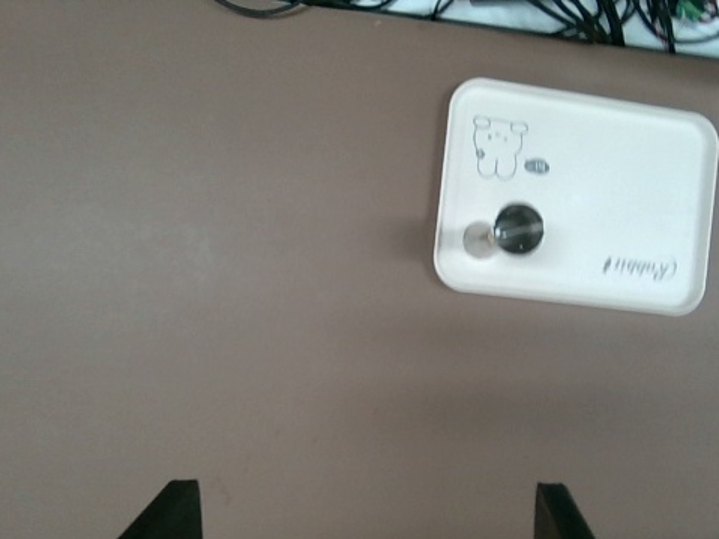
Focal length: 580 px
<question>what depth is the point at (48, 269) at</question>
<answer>58.3 centimetres</answer>
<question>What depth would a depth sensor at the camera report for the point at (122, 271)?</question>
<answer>58.8 centimetres</answer>
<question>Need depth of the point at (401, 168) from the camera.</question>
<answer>60.9 centimetres</answer>
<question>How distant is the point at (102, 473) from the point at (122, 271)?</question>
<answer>20.1 centimetres</answer>
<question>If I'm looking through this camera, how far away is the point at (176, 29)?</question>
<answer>59.9 centimetres</answer>
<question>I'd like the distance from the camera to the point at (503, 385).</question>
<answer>60.7 centimetres</answer>
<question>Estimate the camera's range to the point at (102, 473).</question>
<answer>58.0 centimetres</answer>
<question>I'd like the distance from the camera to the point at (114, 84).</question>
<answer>59.3 centimetres</answer>
